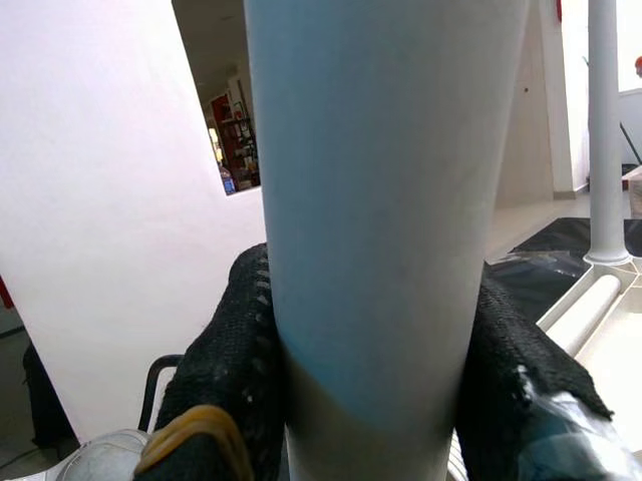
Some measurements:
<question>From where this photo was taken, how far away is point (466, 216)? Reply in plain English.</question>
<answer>The camera depth at point (466, 216) is 0.054 m.</answer>
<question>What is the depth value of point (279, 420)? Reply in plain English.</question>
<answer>Point (279, 420) has a depth from the camera of 0.066 m.</answer>
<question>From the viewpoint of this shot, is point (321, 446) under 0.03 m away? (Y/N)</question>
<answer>N</answer>
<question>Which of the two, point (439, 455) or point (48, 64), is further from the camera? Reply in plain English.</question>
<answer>In terms of distance to the camera, between point (439, 455) and point (48, 64) the larger belongs to point (48, 64).</answer>
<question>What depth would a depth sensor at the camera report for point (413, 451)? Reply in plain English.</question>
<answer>Seen from the camera, point (413, 451) lies at a depth of 0.066 m.</answer>
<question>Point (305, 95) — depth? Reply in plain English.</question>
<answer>From the lens, point (305, 95) is about 0.051 m away.</answer>
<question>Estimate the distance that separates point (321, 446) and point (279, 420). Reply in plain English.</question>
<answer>A straight line from point (321, 446) to point (279, 420) would be 0.009 m long.</answer>
